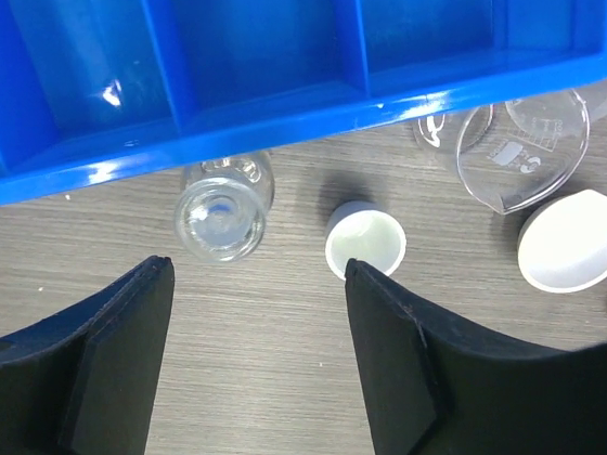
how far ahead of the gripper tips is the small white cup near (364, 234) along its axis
2.6 inches in the pointing direction.
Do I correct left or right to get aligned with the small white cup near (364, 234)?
That's right.
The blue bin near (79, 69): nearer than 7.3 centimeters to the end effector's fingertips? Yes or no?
No
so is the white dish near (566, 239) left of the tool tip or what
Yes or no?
No
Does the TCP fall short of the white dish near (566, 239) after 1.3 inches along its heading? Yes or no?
Yes
